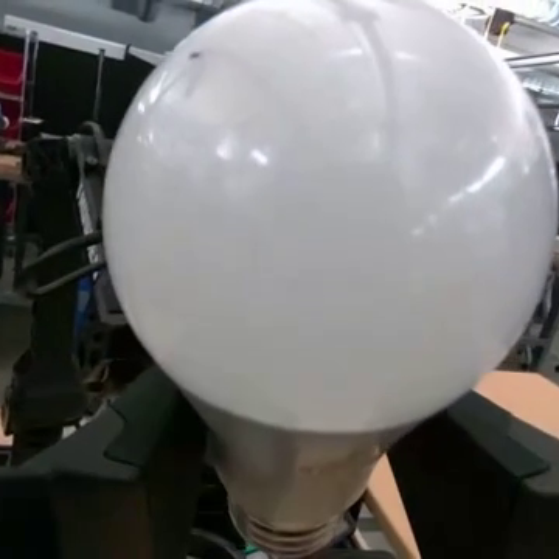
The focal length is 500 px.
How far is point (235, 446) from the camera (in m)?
0.077
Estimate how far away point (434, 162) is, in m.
0.056
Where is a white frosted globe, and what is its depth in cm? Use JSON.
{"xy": [328, 218], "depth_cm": 5.6}
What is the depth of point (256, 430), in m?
0.067
